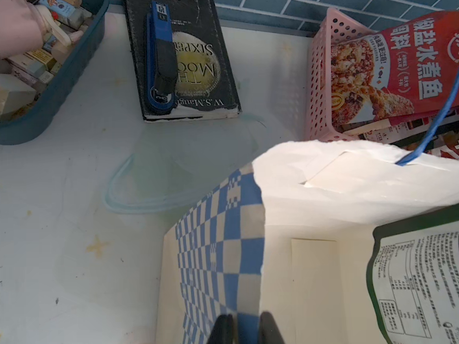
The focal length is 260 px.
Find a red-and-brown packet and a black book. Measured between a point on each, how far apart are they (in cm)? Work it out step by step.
Red-and-brown packet: at (393, 69), depth ~ 43.1 cm
Black book: at (207, 98), depth ~ 40.5 cm
Offset in the image plane ~ 30.5 cm
Depth offset = 43.1 - 40.5 = 2.6 cm
Distance = sqrt(offset in the image plane**2 + depth offset**2) = sqrt(30.5**2 + 2.6**2) = 30.6 cm
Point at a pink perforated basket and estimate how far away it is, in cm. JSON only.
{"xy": [338, 29], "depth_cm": 51.9}
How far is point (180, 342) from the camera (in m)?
0.201
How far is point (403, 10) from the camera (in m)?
0.607
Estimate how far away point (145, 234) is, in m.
0.335
